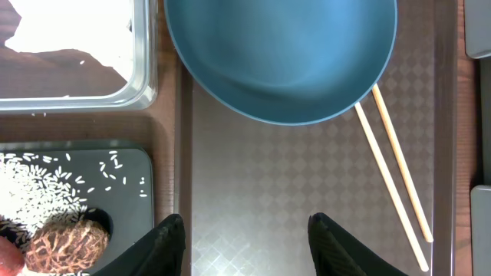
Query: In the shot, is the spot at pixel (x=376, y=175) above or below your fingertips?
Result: above
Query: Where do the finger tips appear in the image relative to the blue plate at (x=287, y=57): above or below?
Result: below
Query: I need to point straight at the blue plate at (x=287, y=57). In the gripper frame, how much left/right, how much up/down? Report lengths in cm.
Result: right 4.1 cm / up 3.5 cm
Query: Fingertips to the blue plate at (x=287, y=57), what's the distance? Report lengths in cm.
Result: 20.3 cm
